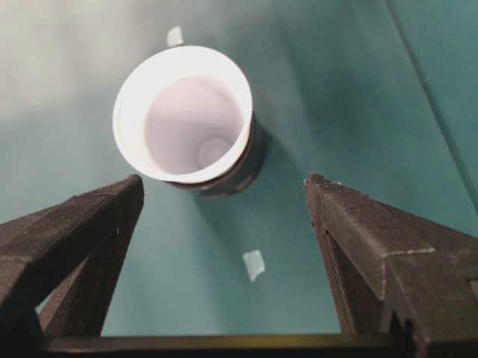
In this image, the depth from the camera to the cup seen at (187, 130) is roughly 33 cm.
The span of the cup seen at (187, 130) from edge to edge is 9 cm.
